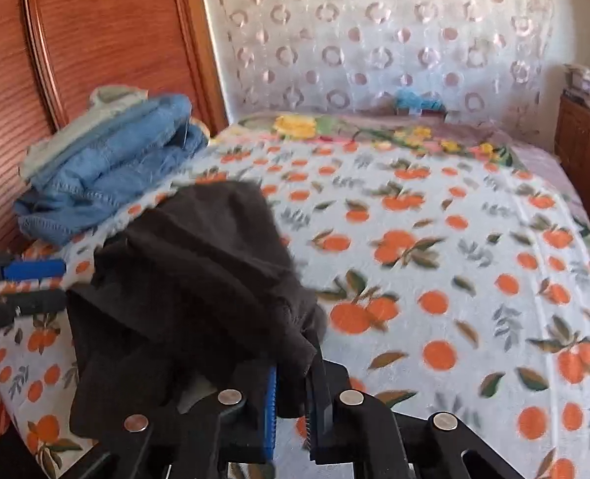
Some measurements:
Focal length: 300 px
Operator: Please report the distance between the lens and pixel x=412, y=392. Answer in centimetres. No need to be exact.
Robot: 16
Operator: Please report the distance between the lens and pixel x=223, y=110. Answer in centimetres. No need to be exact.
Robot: 225
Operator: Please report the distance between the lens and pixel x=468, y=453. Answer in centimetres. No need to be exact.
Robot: 5
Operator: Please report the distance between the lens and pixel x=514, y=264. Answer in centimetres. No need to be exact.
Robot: 24
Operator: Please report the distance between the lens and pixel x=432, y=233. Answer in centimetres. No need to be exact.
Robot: 28
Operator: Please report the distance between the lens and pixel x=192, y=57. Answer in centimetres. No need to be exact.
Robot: 110
